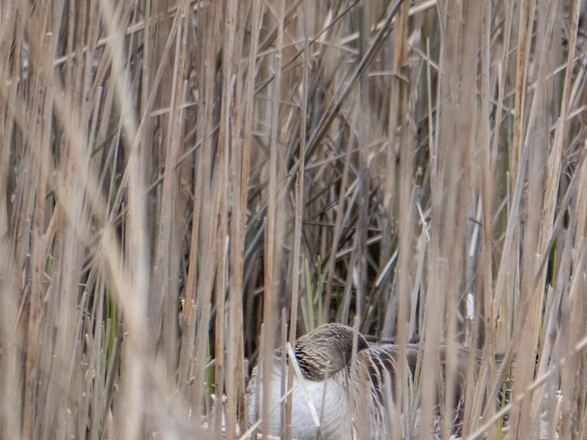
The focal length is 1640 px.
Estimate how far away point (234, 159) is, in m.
2.10
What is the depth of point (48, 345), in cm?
211.0
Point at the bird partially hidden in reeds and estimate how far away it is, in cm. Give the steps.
Position in the image: (342, 390)
Edges: (246, 390), (462, 387)
Size in the image = sqrt((462 - 246)**2 + (390 - 387)**2) = 216 px
True size ~ 42.0 cm
Depth = focal length * true size / size in the image = 1640 * 42.0 / 216 = 318.9 cm
